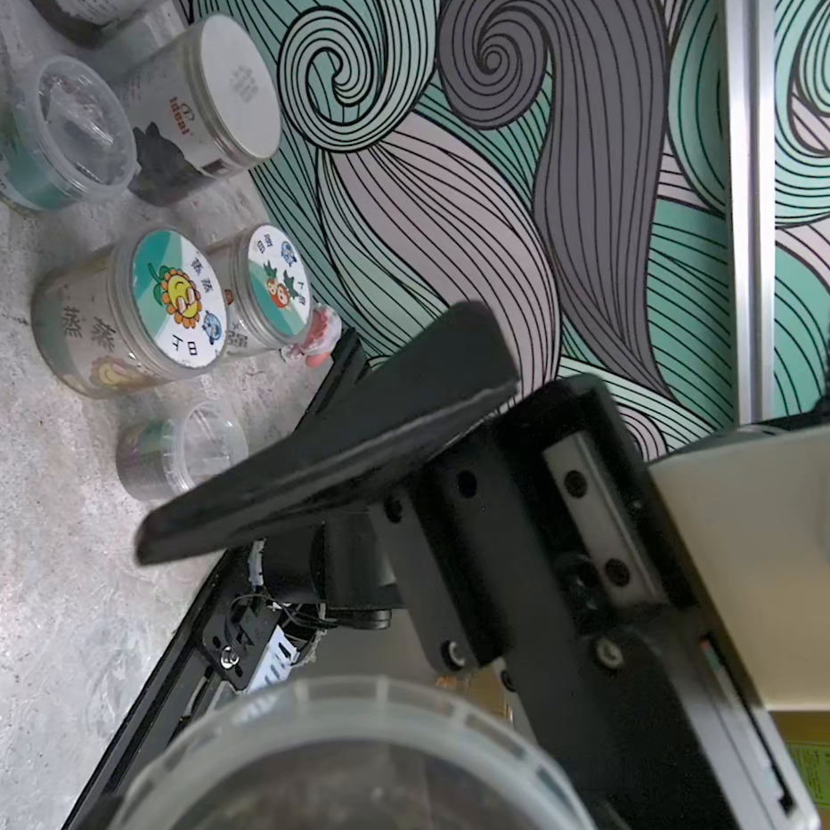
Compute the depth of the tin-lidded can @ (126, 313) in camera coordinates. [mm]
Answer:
323
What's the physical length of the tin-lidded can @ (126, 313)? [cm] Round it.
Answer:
11
